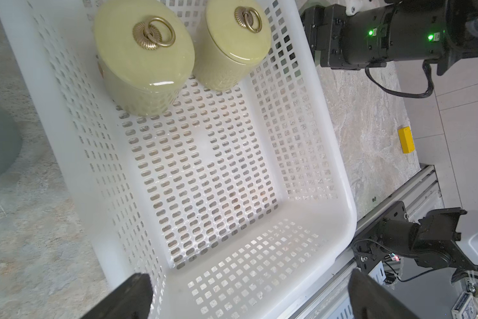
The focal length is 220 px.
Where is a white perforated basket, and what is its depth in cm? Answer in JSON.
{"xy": [209, 191], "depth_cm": 29.5}
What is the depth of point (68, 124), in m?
0.150
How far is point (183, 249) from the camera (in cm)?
26.7
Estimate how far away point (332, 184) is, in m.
0.294
